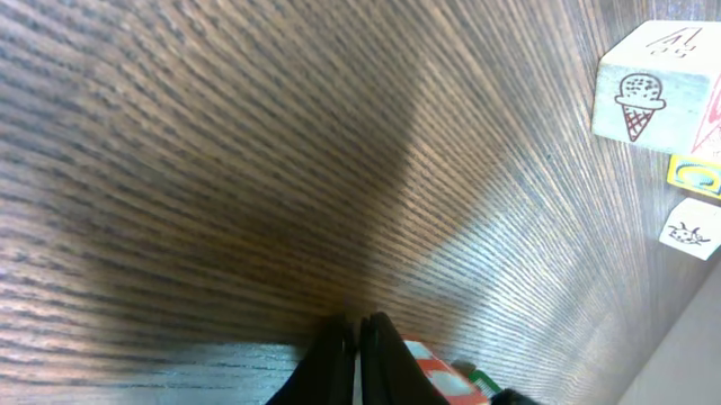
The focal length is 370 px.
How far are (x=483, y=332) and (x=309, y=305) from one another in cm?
10.2

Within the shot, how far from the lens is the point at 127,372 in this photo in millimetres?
69

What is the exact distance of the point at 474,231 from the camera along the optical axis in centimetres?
12.1

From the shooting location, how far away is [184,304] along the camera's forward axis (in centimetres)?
7.0

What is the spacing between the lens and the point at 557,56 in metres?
0.107

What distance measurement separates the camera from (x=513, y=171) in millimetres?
119

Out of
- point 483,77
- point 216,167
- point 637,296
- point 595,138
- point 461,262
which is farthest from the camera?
point 637,296

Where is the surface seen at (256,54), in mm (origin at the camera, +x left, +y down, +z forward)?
(17, -24, 59)

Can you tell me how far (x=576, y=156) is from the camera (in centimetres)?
14.2

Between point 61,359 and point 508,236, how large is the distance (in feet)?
0.427

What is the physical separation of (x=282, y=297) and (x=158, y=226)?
0.108 ft

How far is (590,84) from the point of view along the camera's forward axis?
12.6 cm

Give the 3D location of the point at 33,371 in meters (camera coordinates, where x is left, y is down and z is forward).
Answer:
(0.054, 0.027, 0.059)

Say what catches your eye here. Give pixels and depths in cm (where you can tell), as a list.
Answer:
- red-edged cube (434, 372)
- ice-cream picture cube (647, 100): 11.5 cm

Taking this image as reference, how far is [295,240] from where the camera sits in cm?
7.9

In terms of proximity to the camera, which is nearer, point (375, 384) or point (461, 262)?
point (375, 384)

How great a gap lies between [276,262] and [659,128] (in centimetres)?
12.7

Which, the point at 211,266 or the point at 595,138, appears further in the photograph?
the point at 595,138
